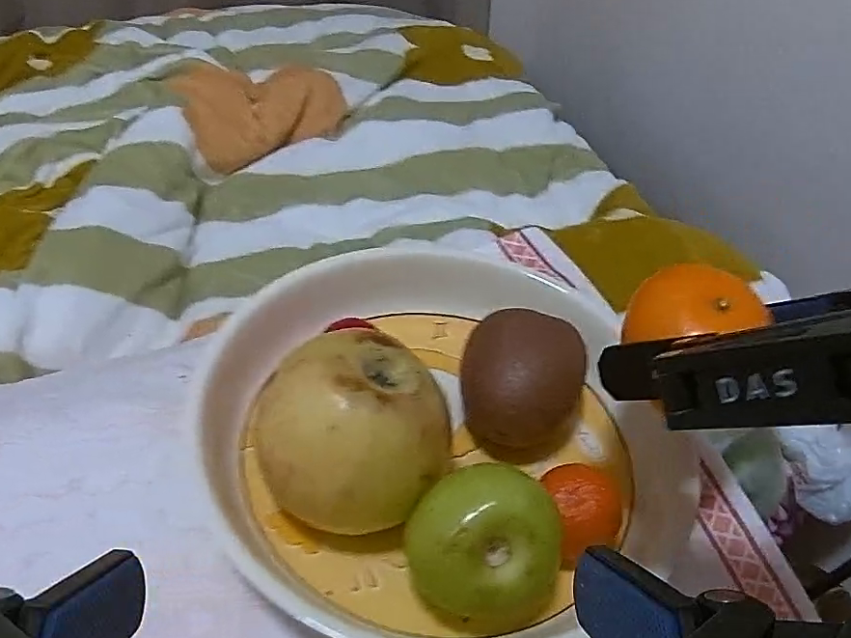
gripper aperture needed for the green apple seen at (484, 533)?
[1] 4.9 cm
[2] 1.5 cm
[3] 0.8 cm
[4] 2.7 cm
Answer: 1
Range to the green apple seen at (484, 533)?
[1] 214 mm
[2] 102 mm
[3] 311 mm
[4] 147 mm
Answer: 1
